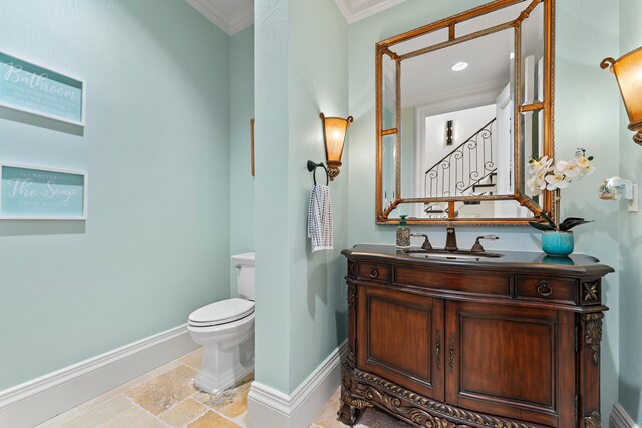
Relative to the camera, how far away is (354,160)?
209cm

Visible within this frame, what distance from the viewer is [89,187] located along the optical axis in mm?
1737

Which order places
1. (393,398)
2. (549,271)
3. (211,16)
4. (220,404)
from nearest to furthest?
(549,271) < (393,398) < (220,404) < (211,16)

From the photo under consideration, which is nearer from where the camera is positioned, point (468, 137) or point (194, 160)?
point (468, 137)

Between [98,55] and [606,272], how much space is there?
3032 mm

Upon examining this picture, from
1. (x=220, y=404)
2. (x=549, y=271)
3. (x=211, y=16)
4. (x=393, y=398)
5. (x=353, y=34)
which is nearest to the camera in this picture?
(x=549, y=271)

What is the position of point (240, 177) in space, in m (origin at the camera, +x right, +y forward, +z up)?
(-0.81, 2.67, 0.36)

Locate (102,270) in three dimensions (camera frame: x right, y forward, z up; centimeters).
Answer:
(-148, 180, -38)

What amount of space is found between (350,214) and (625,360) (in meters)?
1.65

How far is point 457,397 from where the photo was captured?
1.24 metres

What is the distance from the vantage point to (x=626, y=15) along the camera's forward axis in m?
1.29

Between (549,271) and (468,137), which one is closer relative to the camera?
(549,271)

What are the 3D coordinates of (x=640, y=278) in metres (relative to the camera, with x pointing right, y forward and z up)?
(1.44, 1.20, -0.29)

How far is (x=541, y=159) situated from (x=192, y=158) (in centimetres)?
253

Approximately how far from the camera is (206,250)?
2.51 metres

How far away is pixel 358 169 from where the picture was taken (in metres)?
2.08

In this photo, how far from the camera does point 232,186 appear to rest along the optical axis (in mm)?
2730

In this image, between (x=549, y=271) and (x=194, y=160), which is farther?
(x=194, y=160)

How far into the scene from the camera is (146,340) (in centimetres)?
201

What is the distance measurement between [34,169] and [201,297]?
148cm

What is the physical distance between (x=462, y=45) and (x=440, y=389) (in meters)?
2.02

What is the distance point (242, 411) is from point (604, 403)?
196 centimetres

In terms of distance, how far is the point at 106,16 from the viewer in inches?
72.1
